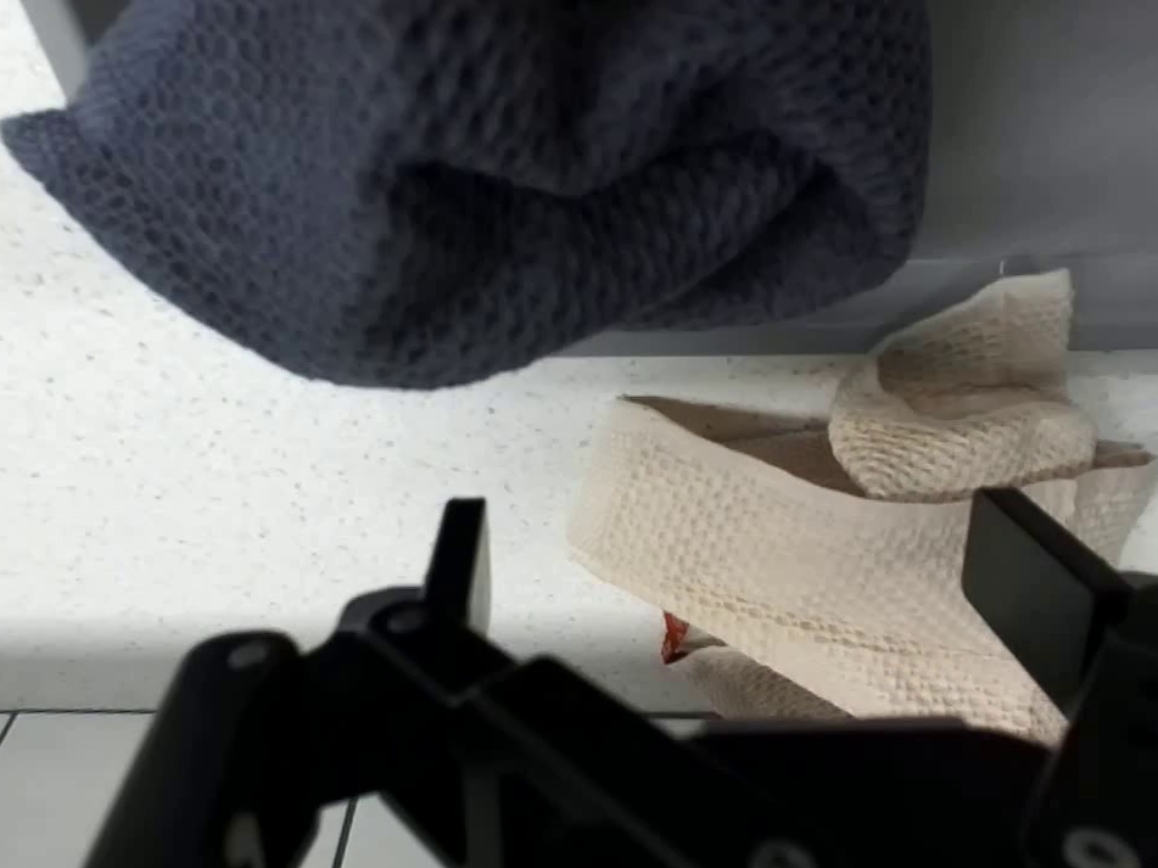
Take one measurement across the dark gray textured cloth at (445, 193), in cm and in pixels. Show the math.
Actual size: about 16.8 cm
Endpoints: (51, 193), (922, 193)
Apparent size = 922 - 51 = 871 px
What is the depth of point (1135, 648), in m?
0.096
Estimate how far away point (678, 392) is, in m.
0.289
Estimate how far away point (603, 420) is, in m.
0.299
